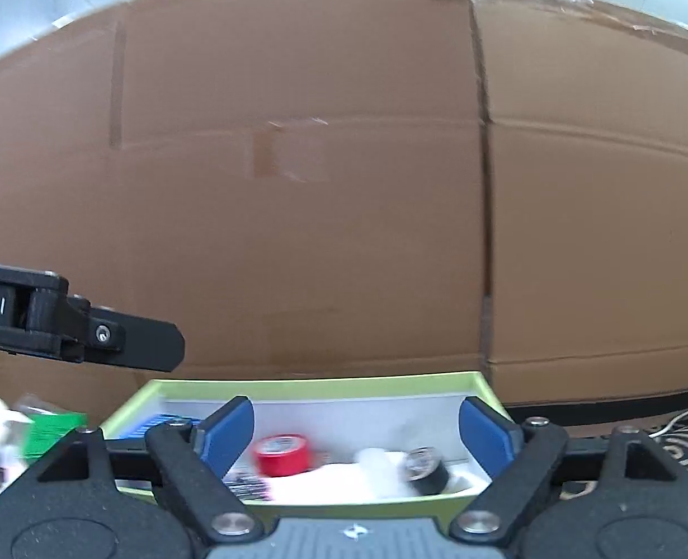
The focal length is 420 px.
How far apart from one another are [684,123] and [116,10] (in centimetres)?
62.0

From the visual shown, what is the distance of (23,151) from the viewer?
0.34 metres

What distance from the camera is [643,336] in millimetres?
358

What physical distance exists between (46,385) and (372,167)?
428 millimetres

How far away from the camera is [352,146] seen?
34.2cm

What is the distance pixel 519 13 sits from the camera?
319 millimetres

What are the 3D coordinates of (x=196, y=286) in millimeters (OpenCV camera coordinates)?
(-135, 5, 362)

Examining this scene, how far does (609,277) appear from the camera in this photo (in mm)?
351

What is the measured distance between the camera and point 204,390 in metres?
0.34

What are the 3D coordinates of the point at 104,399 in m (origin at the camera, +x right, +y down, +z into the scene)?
(-0.258, 0.124, 0.379)

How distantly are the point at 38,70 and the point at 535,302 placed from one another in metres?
0.58

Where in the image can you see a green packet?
[53, 430]

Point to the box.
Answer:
[305, 385]

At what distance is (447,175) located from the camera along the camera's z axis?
0.35m

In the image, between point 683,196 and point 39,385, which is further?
point 39,385

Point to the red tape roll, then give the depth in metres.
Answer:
[283, 455], 0.297 metres

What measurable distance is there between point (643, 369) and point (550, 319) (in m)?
0.15

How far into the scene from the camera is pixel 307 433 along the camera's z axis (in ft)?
1.10

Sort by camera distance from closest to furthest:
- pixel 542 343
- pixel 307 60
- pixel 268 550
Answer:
pixel 268 550, pixel 307 60, pixel 542 343

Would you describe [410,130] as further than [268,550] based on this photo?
Yes
